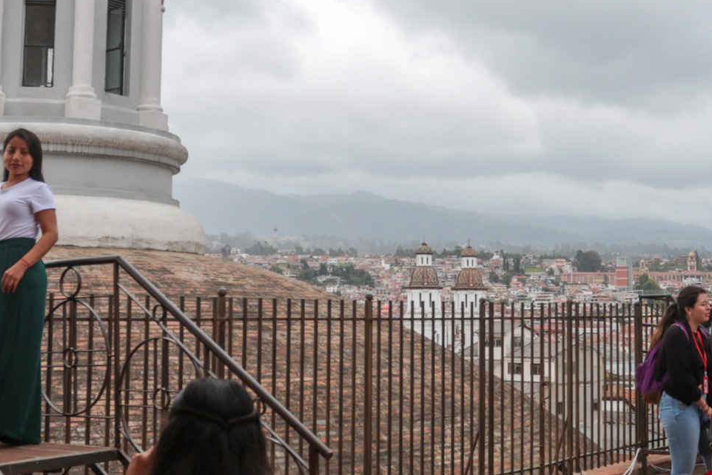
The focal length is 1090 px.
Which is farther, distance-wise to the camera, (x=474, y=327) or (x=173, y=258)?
(x=173, y=258)

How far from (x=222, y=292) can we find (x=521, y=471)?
160 inches

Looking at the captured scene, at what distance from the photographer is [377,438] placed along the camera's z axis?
817 centimetres

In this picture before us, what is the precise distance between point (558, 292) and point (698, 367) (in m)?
53.2

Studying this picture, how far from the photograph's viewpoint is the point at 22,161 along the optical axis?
5.91 metres

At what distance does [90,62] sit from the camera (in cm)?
1578

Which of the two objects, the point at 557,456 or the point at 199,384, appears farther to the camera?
the point at 557,456

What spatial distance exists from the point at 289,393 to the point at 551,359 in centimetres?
314

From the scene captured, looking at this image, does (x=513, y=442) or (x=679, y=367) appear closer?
(x=679, y=367)

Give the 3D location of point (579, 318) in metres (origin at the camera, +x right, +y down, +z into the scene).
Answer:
(2.23, 0.80, 10.97)

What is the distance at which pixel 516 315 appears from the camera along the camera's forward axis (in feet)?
33.1

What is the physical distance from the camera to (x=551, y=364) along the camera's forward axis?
11.1 metres

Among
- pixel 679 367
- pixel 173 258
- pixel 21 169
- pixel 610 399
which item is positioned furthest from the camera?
pixel 173 258

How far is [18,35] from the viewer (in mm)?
15817

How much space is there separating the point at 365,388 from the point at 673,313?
2422 millimetres

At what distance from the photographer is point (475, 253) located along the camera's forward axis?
2459 inches

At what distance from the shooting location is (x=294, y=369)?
11659mm

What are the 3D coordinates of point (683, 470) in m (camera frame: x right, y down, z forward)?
(2.34, 1.66, 7.92)

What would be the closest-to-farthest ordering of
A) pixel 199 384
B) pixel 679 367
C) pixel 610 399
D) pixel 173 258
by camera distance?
1. pixel 199 384
2. pixel 679 367
3. pixel 610 399
4. pixel 173 258

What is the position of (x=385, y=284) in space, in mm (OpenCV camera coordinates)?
(2126, 3330, 79690)

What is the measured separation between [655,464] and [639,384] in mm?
2841

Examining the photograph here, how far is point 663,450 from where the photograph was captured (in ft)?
39.4

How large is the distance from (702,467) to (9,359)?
791 cm
